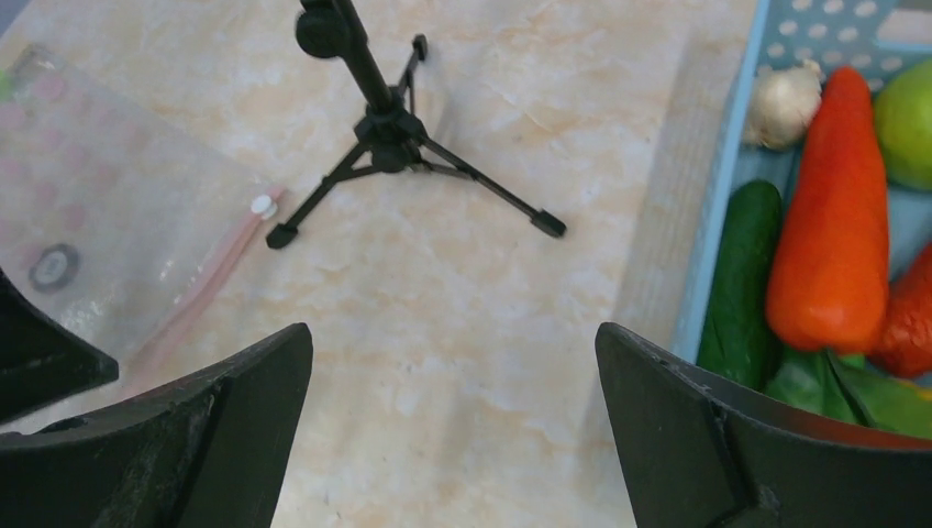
From the middle of the image, which direction, left or right, should a sideways sweep go so that it reaches the border having never met the blue basket at [820, 30]?
Left
If the camera wanted to lean toward the blue basket at [820, 30], which way would it lean, left or right?
Right
If a printed copy of the photo were rotated by 180 degrees twice, where would the carrot at [827, 286] be, left or right?
Right
